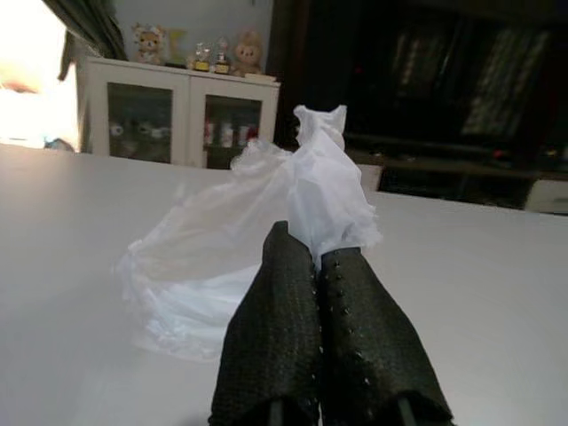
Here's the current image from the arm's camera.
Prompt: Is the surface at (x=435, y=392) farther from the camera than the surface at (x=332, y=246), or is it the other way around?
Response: The surface at (x=332, y=246)

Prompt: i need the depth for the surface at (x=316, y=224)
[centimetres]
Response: About 8.5 centimetres

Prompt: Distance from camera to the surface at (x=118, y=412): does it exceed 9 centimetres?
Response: Yes

